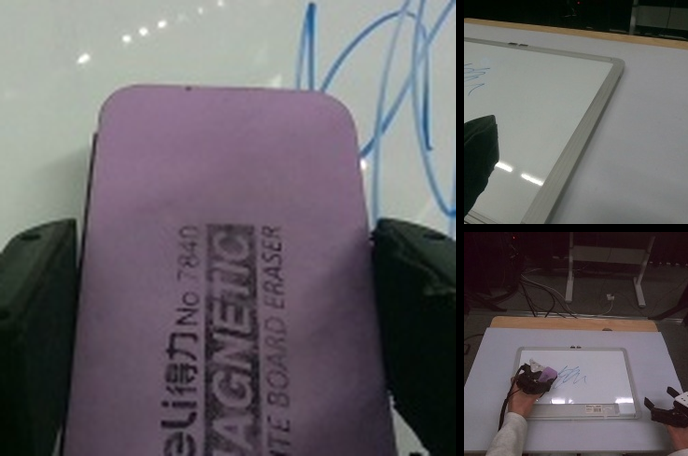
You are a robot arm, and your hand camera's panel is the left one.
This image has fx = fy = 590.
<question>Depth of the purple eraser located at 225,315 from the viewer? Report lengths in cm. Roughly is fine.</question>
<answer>9 cm</answer>
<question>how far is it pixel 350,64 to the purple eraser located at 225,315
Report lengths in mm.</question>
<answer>104 mm</answer>
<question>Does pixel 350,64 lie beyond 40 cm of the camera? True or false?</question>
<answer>false</answer>
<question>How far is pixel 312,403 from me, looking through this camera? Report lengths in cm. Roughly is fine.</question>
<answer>8 cm</answer>
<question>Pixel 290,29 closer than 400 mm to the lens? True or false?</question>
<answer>true</answer>
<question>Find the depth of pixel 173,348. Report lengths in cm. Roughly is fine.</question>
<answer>8 cm</answer>
